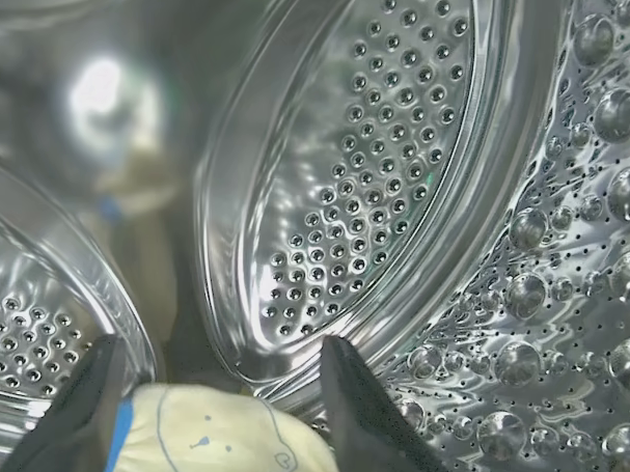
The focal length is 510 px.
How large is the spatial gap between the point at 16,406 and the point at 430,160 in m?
0.33

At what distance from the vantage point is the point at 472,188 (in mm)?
354

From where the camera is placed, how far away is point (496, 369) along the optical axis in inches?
12.01

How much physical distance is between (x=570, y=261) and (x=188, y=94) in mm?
222

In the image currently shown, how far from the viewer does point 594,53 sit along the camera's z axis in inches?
11.44

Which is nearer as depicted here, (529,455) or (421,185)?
(529,455)

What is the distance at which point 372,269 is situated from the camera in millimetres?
374

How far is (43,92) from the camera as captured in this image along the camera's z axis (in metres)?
0.25

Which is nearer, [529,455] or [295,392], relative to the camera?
[529,455]

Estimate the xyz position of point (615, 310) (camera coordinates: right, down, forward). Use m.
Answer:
(0.141, 0.036, 0.266)

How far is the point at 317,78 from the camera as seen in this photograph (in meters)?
0.30

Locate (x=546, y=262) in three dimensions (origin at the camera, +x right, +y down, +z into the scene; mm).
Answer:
(127, 16, 309)

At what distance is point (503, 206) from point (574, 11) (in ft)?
0.36

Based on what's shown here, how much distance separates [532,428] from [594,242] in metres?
0.10

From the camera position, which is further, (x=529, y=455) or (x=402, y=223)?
(x=402, y=223)

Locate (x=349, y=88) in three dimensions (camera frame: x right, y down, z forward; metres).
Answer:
(0.019, -0.086, 0.315)

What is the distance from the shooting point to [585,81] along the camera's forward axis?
297 millimetres

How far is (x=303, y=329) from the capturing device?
1.253ft

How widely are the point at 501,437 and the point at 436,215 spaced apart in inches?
5.83

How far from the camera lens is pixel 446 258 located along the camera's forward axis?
36.5cm

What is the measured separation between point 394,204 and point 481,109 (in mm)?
77
